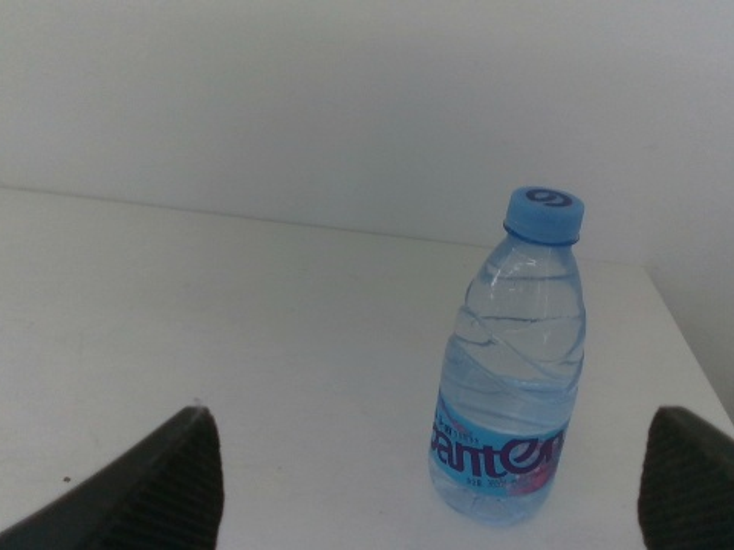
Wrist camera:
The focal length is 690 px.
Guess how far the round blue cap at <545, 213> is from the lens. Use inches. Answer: Approximately 10.9 in.
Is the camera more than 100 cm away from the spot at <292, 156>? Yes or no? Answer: No.
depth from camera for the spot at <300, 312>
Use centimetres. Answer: Approximately 51.5 cm.
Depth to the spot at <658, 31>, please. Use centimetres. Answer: Approximately 54.8 cm.
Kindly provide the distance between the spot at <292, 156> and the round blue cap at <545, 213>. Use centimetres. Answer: Approximately 39.3 cm.
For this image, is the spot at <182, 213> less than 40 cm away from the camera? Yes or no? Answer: No.
